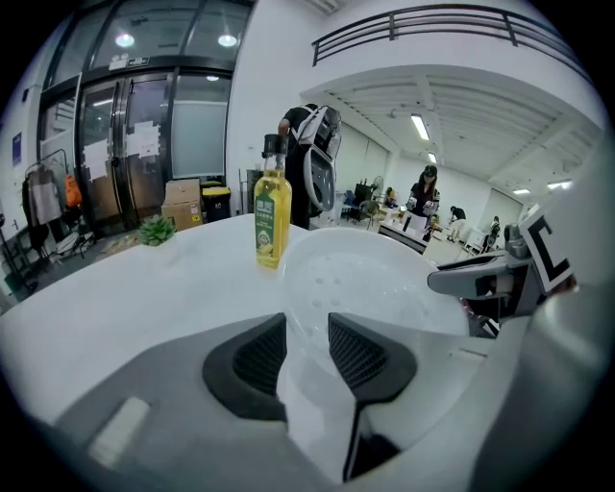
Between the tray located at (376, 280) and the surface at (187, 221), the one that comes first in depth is the tray located at (376, 280).
